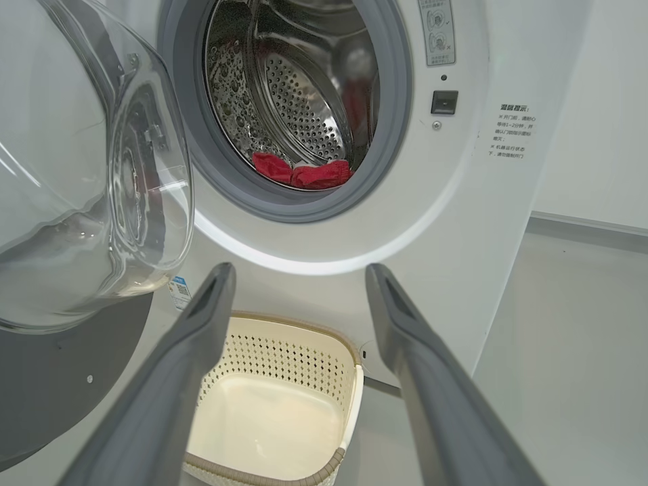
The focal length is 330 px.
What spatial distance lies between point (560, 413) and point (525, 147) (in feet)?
1.56

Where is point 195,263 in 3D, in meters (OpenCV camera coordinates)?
(-0.229, 0.034, 0.565)

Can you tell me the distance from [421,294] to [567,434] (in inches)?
13.90

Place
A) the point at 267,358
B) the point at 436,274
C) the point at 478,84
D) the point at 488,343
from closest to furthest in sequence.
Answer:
1. the point at 478,84
2. the point at 436,274
3. the point at 267,358
4. the point at 488,343

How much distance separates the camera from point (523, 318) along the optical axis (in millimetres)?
732

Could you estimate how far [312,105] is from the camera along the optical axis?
76.7cm

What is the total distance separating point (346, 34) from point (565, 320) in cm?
72.4

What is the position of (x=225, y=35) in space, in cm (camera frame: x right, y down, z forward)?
(-19.0, -39.6, 63.6)

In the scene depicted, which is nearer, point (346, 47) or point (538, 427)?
point (538, 427)

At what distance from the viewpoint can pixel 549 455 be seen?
493 mm

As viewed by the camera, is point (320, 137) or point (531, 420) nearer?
point (531, 420)

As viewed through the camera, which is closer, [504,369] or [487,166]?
[487,166]

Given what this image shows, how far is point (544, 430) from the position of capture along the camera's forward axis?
20.76 inches

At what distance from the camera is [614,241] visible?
3.146 ft

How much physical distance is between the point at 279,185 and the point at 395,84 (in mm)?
244

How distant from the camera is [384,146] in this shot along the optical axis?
1.212 feet

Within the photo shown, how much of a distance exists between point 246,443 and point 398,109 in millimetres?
507

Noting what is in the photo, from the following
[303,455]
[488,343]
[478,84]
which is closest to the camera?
[478,84]

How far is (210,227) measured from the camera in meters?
0.53

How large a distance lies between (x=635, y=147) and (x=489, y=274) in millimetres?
669

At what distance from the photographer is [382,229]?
425 millimetres

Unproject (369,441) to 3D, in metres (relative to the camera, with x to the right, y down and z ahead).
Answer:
(0.070, 0.309, 0.507)

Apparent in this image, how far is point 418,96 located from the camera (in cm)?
34.0
